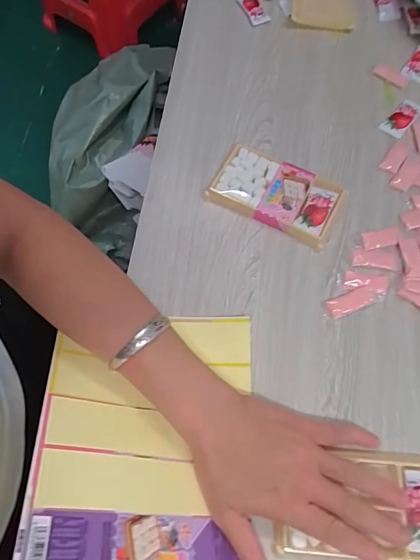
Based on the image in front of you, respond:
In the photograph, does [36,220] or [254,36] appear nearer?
[36,220]

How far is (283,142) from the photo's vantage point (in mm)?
458

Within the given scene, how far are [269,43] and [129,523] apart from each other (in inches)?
22.10

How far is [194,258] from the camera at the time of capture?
406 mm

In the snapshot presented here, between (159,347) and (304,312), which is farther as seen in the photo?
(304,312)

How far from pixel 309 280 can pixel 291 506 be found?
19.8cm

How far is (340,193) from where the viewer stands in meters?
0.414

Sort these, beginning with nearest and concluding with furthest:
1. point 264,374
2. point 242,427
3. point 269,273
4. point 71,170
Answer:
point 242,427 → point 264,374 → point 269,273 → point 71,170

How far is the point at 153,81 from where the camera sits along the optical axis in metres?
1.057

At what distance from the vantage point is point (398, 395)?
1.160ft

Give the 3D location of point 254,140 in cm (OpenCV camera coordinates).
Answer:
(5.1, -16.0, 45.1)

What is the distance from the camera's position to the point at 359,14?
554mm

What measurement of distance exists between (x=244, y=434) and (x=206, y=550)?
89 mm

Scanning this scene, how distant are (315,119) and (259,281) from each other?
0.746ft

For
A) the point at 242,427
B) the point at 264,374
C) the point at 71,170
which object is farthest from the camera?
the point at 71,170

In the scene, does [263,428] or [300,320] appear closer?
[263,428]

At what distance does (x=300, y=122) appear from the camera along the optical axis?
47.3cm

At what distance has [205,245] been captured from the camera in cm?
41.0

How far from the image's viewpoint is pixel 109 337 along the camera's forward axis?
312 mm

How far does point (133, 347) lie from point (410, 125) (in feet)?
1.348

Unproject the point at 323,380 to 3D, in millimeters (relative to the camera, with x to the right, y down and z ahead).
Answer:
(102, 91, 353)

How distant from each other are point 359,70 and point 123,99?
669 mm

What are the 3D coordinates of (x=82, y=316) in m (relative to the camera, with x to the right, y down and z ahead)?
(-0.099, 0.028, 0.307)
